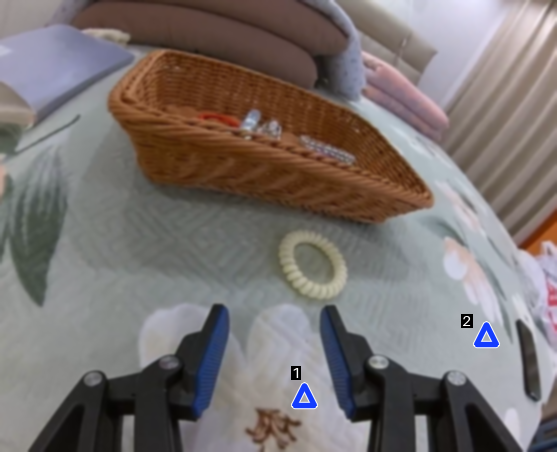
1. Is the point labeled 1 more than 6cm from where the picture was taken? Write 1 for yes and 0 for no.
1
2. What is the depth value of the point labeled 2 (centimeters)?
The point labeled 2 sits about 24.3cm away.
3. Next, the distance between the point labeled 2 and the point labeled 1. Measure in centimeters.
approx 28.6cm
